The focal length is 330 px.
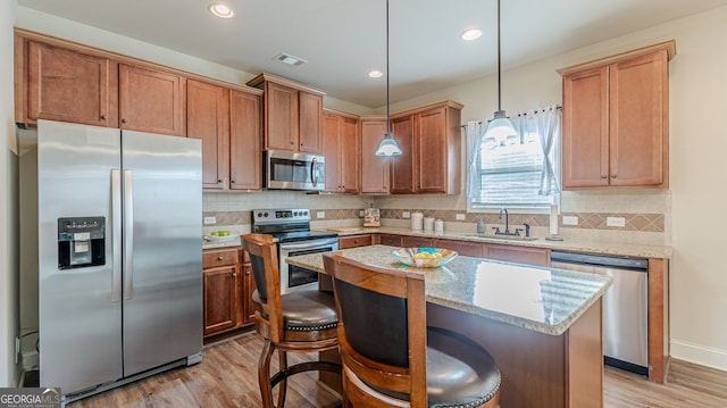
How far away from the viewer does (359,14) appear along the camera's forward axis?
2697mm

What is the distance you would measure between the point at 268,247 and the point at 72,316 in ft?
5.51

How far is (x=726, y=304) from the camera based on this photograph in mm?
2588

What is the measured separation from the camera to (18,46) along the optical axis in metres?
2.28

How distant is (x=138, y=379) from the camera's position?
8.14 ft

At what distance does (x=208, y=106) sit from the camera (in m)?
3.24

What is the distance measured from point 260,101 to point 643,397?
13.5ft

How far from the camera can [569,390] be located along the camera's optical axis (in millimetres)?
1283

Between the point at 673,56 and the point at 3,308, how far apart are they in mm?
4894

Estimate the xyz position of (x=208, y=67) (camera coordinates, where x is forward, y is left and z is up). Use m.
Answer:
(3.56, 1.67, 1.46)

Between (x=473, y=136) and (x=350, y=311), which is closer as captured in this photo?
(x=350, y=311)

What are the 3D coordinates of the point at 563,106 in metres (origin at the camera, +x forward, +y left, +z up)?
(3.09, -1.87, 0.91)

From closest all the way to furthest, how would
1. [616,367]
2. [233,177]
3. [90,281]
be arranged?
[90,281] → [616,367] → [233,177]

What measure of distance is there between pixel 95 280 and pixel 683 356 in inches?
180

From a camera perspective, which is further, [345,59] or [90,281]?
[345,59]

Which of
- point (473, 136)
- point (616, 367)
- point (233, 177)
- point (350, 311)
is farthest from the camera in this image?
point (473, 136)

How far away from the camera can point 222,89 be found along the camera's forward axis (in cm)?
334

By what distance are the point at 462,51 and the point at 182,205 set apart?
2.98m

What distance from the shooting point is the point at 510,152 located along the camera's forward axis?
151 inches

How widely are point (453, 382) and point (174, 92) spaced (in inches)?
126

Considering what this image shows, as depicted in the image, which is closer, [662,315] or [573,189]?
[662,315]

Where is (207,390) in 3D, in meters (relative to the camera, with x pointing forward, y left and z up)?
(2.34, 1.10, -1.32)

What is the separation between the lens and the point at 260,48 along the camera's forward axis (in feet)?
10.7
